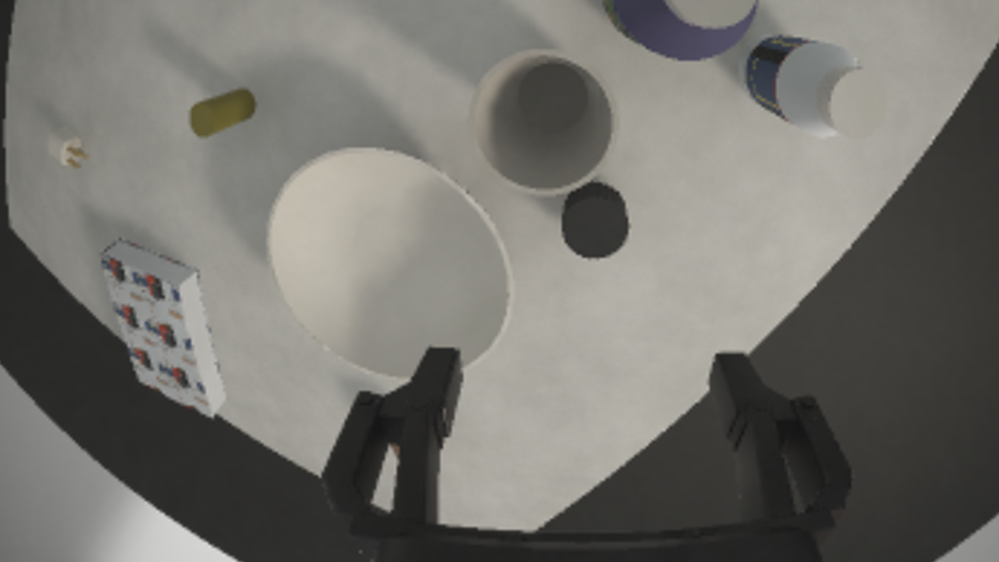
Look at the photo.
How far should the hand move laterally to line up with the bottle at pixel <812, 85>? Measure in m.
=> 0.100 meters right
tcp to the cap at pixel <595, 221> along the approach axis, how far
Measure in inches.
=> 5.7 inches
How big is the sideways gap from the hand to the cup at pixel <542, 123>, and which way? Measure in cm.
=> 2.1 centimeters left
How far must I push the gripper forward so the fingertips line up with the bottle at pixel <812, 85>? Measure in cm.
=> 8.4 centimeters
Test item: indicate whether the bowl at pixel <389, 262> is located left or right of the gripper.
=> left
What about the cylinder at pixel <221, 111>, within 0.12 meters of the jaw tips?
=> no
